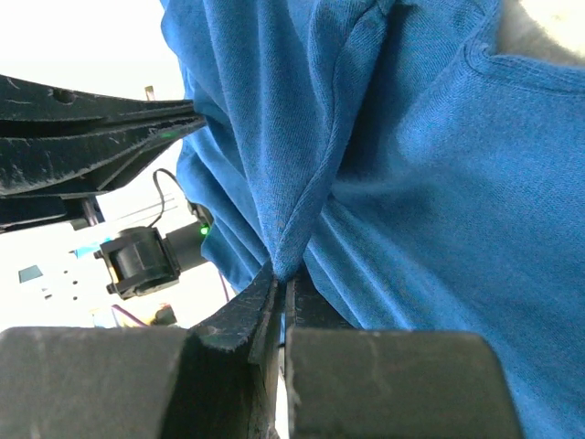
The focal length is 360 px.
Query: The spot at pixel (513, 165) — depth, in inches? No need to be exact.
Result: Around 3 in.
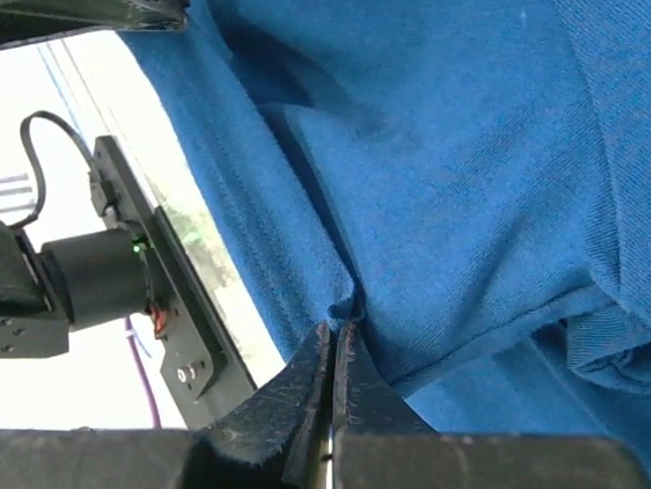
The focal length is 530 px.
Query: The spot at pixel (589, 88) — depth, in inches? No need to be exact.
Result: Around 4 in.
